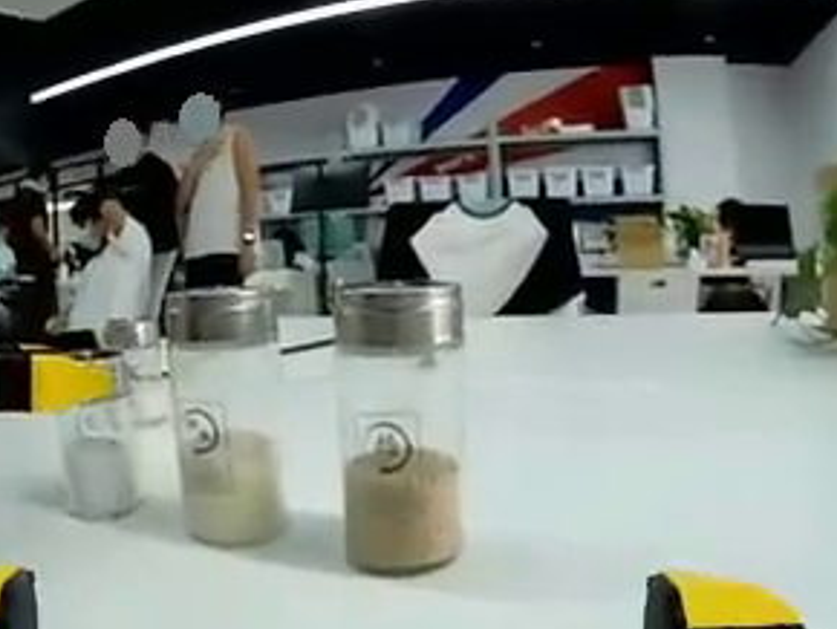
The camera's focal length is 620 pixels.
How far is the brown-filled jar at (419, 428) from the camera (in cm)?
25.5
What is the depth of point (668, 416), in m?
0.433
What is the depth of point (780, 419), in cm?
38.0
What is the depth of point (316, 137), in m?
5.097
